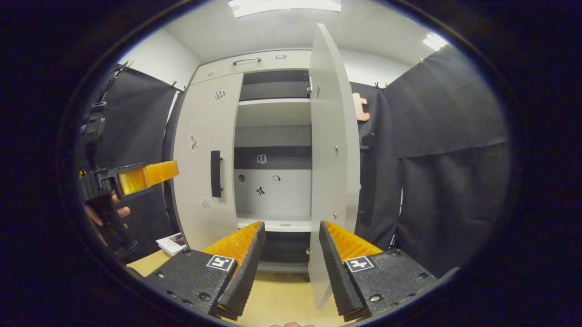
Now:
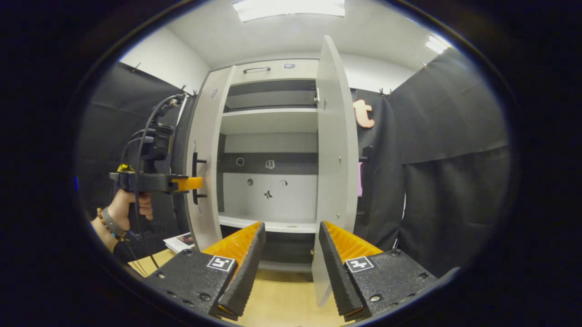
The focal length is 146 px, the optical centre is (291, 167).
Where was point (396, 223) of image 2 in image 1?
[393, 219]
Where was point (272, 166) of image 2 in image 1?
[264, 161]
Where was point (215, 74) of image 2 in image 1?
[204, 68]
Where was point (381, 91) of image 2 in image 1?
[376, 84]
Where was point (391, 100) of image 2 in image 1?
[387, 94]
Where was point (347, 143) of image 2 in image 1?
[346, 130]
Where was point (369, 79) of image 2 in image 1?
[365, 73]
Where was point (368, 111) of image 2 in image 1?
[363, 105]
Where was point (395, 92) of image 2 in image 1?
[391, 86]
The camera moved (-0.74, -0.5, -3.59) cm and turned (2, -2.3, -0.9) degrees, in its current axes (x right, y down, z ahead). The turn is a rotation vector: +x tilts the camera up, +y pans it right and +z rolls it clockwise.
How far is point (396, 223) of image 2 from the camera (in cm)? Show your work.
In image 1: (393, 219)
Lens distortion: too large to triangulate
Depth by eye: about 91.1 cm
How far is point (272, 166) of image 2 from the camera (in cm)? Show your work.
In image 1: (264, 161)
Lens distortion: small
With the camera's turn undone = (264, 161) rotated by (-2, 2.3, 0.9) degrees = (270, 166)
Shift in x = 270 - 272 = -2 px, too small to triangulate
Depth by eye: about 77.4 cm
